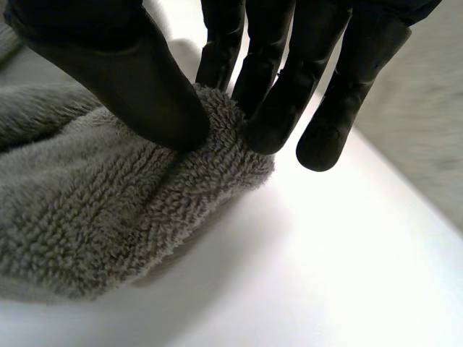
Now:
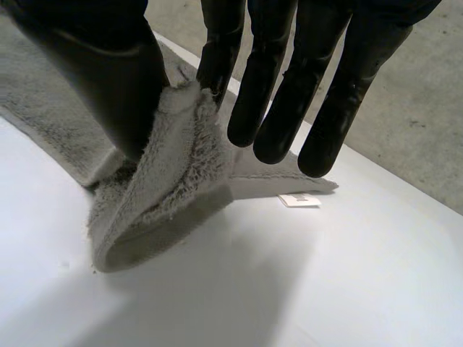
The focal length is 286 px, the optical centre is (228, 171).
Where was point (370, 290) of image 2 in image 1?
out of view
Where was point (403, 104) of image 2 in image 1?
out of view
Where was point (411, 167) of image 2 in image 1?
out of view
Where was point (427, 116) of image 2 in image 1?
out of view
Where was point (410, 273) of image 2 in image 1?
out of view
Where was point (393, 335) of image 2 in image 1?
out of view
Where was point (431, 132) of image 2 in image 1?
out of view
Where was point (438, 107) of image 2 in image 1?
out of view
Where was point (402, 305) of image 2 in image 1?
out of view
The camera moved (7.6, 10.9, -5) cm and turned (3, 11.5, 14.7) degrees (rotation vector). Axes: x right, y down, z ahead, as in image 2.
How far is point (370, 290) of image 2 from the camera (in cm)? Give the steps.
Match in image 1: out of view, so can't triangulate
Estimated depth ≈ 19.9 cm
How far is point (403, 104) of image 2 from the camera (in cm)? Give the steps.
Match in image 1: out of view, so can't triangulate
Estimated depth ≈ 56.4 cm
